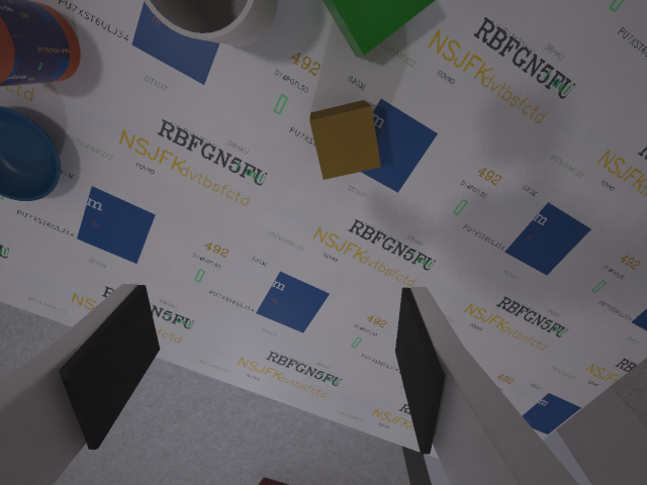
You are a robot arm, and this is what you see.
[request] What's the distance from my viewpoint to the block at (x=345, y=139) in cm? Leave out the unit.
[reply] 29.3
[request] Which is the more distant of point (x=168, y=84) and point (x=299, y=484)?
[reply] point (x=299, y=484)
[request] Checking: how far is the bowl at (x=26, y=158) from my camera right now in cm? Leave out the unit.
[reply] 34.0
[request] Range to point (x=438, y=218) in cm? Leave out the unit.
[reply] 38.0
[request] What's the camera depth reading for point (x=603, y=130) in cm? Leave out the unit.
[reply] 34.2
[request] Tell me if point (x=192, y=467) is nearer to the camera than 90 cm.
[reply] No.
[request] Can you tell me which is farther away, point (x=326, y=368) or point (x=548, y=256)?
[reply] point (x=326, y=368)
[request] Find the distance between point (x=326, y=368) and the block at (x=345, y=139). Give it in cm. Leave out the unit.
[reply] 30.7
